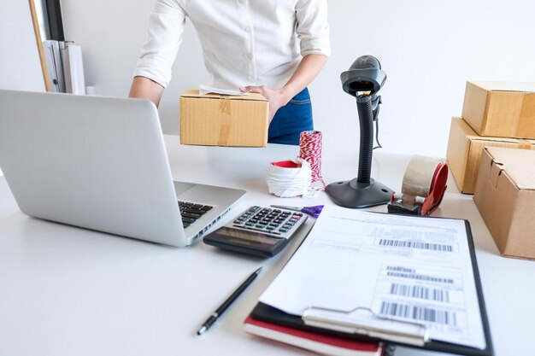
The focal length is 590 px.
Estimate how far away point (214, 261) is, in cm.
76.1
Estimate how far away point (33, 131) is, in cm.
78.1
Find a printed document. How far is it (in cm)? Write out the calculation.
Pixel: (385, 274)
Opposite edges: (289, 262), (475, 288)
Size in the image = sqrt((475 - 289)^2 + (288 - 262)^2) = 188 px
True size: about 21.4 cm
Depth = focal length * true size / size in the image = 590 * 21.4 / 188 = 67.2 cm
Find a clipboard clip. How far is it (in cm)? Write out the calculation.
Pixel: (367, 324)
Opposite edges: (302, 313), (428, 335)
Size in the image = sqrt((428 - 302)^2 + (335 - 313)^2) = 128 px
True size: about 12.6 cm
Depth = focal length * true size / size in the image = 590 * 12.6 / 128 = 58.1 cm
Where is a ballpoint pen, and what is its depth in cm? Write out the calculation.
Pixel: (228, 302)
Opposite edges: (197, 334), (261, 267)
Size in the image = sqrt((261 - 197)^2 + (334 - 267)^2) = 93 px
True size: about 10.0 cm
Depth = focal length * true size / size in the image = 590 * 10.0 / 93 = 63.4 cm
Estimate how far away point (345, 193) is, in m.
0.968
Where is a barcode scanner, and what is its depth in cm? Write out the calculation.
Pixel: (368, 112)
Opposite edges: (360, 206), (367, 55)
Size in the image = sqrt((367 - 360)^2 + (206 - 55)^2) = 151 px
True size: about 24.2 cm
Depth = focal length * true size / size in the image = 590 * 24.2 / 151 = 94.6 cm
